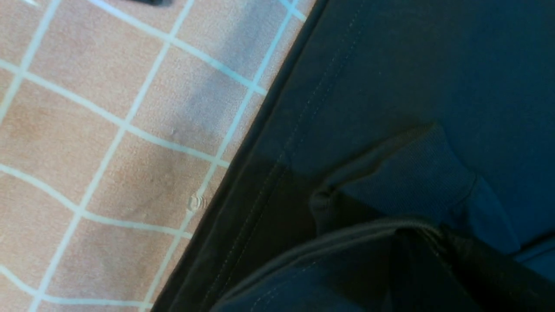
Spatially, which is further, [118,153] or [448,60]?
[448,60]

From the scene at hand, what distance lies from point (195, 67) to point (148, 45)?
0.021 m

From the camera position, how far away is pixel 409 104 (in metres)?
0.203

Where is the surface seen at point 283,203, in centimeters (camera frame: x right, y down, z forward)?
(0.2, 2.1, 19.4)

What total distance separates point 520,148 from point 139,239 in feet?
0.718

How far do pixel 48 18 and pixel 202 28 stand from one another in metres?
0.059

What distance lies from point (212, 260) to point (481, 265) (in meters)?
0.130

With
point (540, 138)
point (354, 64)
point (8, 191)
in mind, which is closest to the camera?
point (8, 191)

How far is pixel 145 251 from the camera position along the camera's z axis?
185 millimetres

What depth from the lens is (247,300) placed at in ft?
0.649

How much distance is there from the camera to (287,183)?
193mm

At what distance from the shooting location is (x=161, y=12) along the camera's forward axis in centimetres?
16.5

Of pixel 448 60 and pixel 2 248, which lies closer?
pixel 2 248

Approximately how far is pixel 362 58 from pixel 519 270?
0.423ft

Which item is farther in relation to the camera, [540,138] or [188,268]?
[540,138]

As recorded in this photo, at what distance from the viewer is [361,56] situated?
19.4cm

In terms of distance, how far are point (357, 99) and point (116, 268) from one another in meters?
0.141

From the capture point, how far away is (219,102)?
0.592ft

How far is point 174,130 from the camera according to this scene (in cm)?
17.7

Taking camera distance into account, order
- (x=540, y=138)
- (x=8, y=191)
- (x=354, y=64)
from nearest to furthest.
(x=8, y=191) → (x=354, y=64) → (x=540, y=138)

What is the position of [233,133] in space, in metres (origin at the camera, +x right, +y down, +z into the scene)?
(-0.022, -0.013, 0.186)

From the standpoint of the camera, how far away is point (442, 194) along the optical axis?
0.685 feet

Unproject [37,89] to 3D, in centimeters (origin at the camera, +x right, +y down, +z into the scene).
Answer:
(-9.7, -2.8, 15.7)
